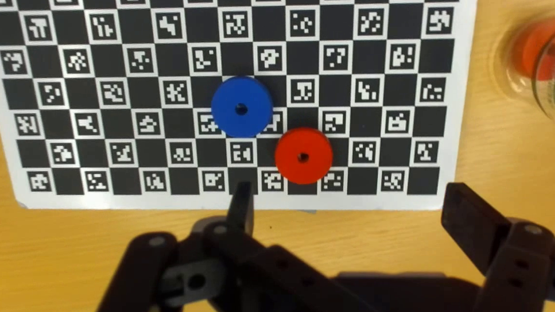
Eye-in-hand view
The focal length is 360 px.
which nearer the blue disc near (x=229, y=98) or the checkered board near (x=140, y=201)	the blue disc
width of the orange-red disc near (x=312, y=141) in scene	36 mm
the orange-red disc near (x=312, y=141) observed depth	220 mm
